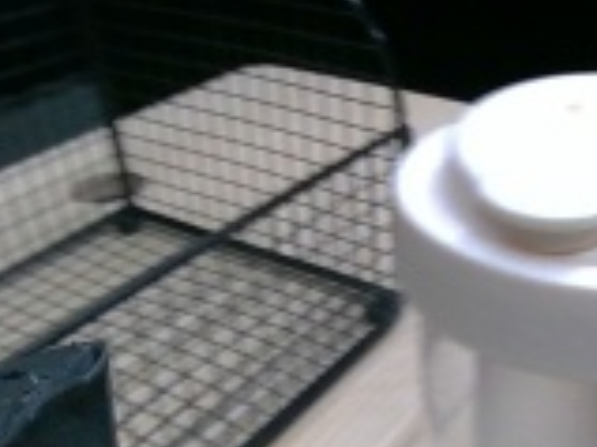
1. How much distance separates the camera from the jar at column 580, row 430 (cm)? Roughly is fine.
14 centimetres
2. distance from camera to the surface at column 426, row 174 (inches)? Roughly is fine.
6 inches
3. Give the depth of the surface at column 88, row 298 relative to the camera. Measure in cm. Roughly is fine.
45 centimetres
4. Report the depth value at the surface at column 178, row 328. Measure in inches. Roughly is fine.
16 inches
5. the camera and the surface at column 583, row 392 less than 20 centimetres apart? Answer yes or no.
Yes
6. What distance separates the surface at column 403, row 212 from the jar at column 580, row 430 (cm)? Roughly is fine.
5 centimetres
